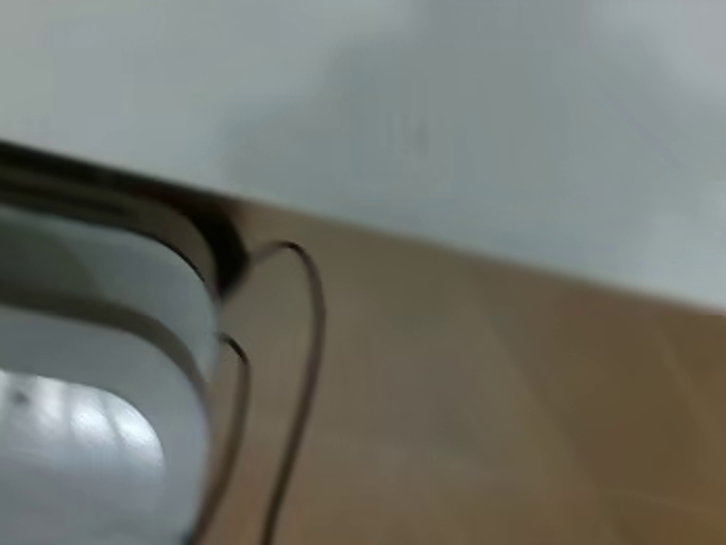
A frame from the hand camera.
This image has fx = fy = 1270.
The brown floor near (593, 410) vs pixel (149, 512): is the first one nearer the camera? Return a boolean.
False
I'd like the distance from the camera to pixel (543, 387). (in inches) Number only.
52.7
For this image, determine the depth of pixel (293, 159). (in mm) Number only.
386
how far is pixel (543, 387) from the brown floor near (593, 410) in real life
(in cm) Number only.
6.1
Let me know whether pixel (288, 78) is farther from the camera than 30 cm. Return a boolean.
True
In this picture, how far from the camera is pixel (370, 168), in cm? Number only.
38.9
